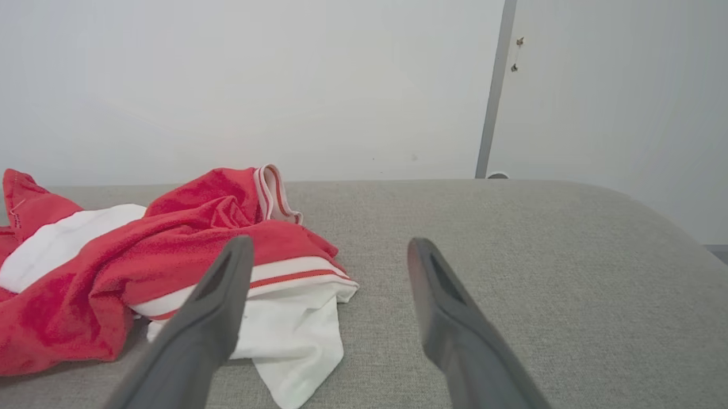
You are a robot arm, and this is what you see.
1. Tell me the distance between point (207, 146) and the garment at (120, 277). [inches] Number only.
15.7
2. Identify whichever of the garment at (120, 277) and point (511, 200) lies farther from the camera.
point (511, 200)
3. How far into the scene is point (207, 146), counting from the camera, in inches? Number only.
22.4
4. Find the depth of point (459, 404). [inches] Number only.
3.0
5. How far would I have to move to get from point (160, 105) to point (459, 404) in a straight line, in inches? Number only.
22.8
